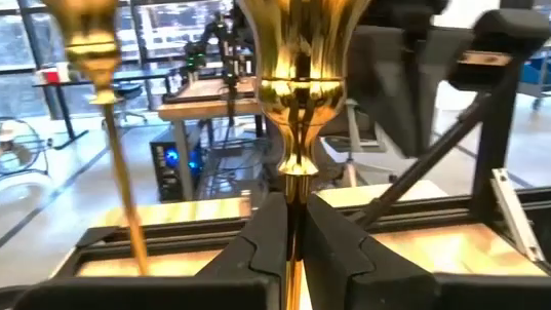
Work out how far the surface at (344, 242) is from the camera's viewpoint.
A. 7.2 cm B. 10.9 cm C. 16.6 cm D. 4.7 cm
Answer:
A
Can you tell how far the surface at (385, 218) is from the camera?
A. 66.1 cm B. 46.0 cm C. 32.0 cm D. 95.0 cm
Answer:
A
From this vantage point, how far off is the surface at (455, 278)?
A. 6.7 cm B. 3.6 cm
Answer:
B
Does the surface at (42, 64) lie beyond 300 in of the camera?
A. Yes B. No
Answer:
B
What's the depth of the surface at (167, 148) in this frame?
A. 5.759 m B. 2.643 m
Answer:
B
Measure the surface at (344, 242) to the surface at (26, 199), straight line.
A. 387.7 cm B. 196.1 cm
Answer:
A
